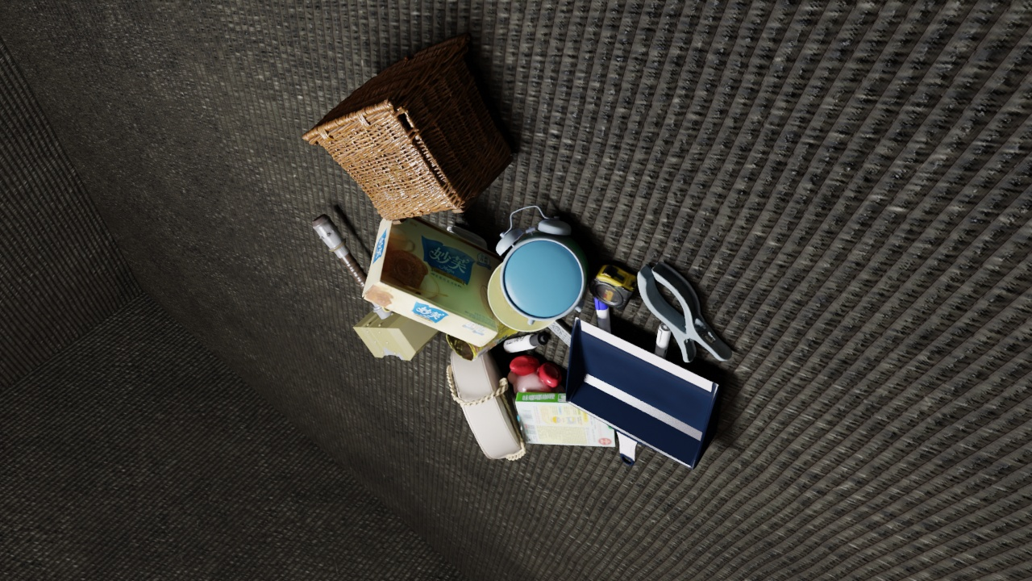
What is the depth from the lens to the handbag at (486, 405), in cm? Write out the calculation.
Edges: (481, 354), (511, 460)
Actual size parallel to the image plane ≈ 20.8 cm
Size in the image = √((511 − 481)² + (460 − 354)²) = 110 px
Focal length ≈ 740 px
Depth = focal length × actual size ÷ size in the image = 740 × 20.8 ÷ 110 = 139.9 cm
